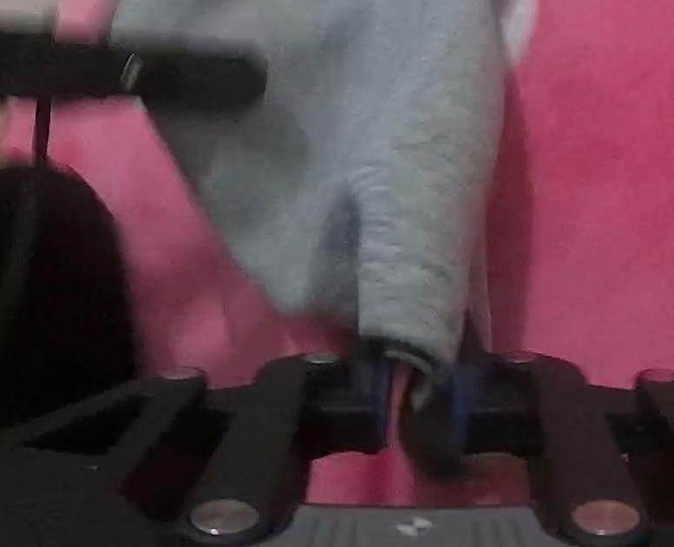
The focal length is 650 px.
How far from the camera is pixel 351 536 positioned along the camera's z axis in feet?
0.210

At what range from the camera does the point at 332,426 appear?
9.6 cm

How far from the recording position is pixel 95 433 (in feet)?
0.285

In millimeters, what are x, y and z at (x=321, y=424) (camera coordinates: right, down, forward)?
(-3, 23, 96)

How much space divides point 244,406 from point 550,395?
1.73 inches

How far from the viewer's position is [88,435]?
0.283 ft

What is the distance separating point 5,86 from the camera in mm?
150

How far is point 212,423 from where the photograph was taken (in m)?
0.093

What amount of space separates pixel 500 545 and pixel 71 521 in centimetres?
4.5

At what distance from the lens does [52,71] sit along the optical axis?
0.519 feet

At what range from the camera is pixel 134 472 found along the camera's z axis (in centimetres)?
7.3

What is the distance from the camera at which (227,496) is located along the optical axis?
7.0 cm

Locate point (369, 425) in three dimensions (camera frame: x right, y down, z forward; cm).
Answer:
(0.5, 2.3, 9.7)

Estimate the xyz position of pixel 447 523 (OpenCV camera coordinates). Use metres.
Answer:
(0.011, 0.027, 0.065)
